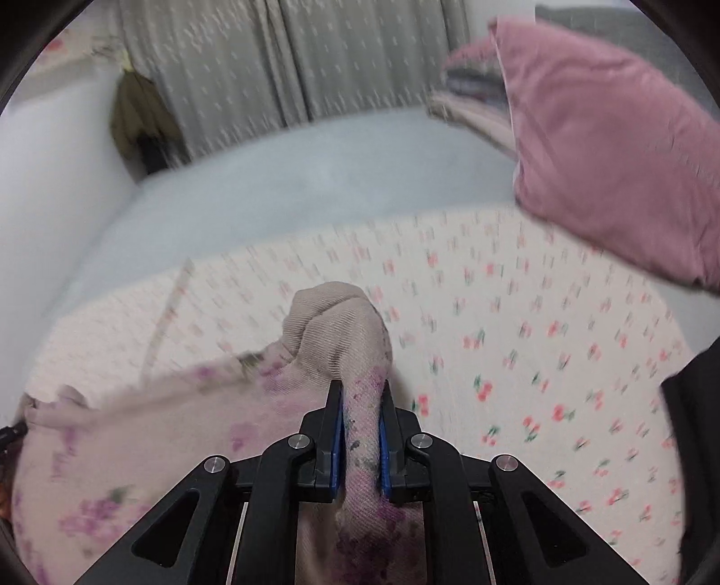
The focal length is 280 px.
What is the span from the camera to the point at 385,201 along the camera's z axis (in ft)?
1.209

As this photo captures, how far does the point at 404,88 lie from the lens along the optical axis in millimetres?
1452

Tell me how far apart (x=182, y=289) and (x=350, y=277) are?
0.761ft

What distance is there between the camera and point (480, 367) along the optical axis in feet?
0.630

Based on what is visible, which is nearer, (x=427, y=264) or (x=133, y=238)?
(x=427, y=264)

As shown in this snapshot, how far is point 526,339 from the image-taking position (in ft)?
0.649

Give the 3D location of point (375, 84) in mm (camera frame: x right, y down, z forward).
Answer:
(95, -1611, 1430)

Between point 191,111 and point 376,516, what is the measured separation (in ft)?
7.927

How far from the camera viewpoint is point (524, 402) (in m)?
0.167

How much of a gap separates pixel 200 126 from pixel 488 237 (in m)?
2.250

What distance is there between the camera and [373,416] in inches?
3.56

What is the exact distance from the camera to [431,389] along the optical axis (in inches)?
7.42

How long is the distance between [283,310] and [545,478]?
25.7cm

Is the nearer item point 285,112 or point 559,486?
point 559,486

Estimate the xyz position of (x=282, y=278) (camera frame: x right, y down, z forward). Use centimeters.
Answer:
(-8.5, -4.1, 28.9)

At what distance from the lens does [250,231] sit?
37.6cm

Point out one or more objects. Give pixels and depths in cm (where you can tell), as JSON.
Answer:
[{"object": "pink pillow", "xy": [615, 145]}, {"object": "cherry sheet", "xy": [539, 341], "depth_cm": 19.4}]

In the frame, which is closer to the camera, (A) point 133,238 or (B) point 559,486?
(B) point 559,486
